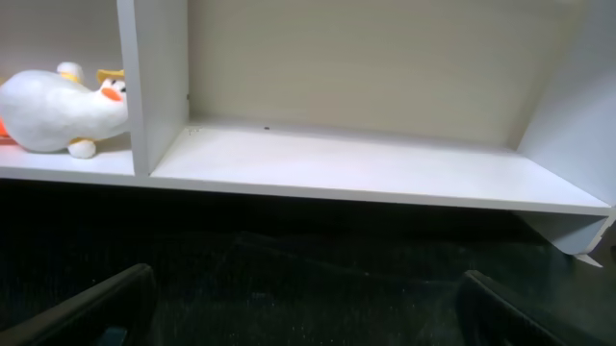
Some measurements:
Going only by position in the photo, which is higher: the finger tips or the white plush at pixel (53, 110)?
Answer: The white plush at pixel (53, 110)
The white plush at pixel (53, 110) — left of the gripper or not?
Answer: Yes
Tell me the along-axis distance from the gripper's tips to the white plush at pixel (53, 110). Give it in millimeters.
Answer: Approx. 202 mm
